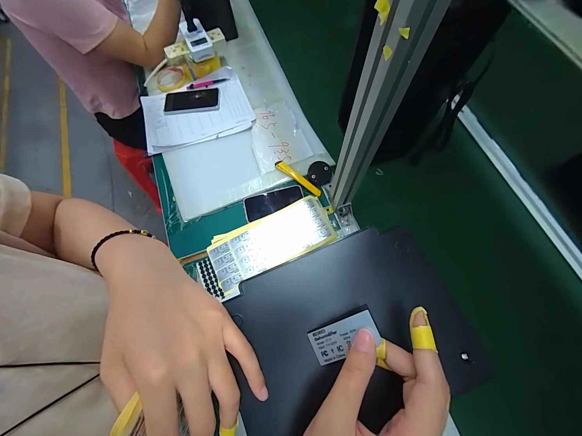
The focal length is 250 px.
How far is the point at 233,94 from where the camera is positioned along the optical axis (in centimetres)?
75.6

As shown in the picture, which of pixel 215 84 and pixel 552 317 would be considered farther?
pixel 215 84

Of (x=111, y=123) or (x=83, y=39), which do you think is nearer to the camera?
(x=83, y=39)

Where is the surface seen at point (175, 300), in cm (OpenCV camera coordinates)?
(-8.9, 6.4, 19.5)

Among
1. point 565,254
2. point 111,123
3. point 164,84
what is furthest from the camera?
point 111,123

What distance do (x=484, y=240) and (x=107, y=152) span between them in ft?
6.819

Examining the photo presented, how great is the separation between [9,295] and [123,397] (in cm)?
10.8

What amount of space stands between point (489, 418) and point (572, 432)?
0.407 ft

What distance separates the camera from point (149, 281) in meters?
0.204

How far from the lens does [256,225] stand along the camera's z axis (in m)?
0.598

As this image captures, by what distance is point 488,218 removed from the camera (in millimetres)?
635

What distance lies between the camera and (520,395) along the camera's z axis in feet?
1.683

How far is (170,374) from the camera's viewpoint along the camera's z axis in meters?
0.160

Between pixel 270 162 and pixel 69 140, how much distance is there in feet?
6.050

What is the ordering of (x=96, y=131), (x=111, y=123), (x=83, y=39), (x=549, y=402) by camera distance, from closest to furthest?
(x=549, y=402), (x=83, y=39), (x=111, y=123), (x=96, y=131)

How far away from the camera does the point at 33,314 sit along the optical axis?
18.2 centimetres

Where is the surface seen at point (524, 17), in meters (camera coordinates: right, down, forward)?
(0.740, -0.636, 0.799)

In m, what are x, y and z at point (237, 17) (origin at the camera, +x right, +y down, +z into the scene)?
(-0.191, -0.713, 0.895)

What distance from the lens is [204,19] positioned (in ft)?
2.390

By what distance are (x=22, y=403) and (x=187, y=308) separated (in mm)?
112

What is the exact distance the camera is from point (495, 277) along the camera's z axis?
0.614m

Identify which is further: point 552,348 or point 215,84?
point 215,84

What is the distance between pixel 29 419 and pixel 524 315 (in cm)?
80.5
